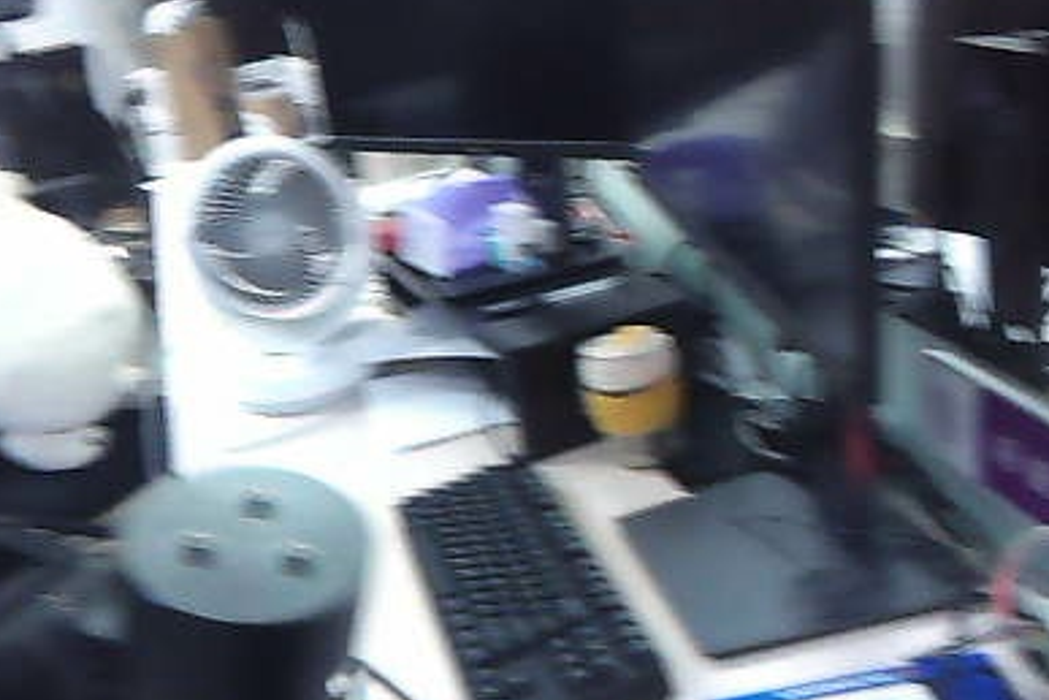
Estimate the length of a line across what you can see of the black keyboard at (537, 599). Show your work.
Actual span ~ 13.0 cm
Edges: (446, 637), (604, 572)
Span in the image = sqrt((604 - 446)**2 + (637 - 572)**2) = 171 px
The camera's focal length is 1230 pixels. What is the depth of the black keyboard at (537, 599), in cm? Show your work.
Distance = focal length * actual span / span in the image = 1230 * 13.0 / 171 = 93.5 cm
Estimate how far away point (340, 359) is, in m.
1.452
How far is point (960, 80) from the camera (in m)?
0.970
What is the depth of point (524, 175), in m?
1.399
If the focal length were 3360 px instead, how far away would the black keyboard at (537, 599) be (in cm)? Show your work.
Distance = focal length * actual span / span in the image = 3360 * 13.0 / 171 = 255.4 cm
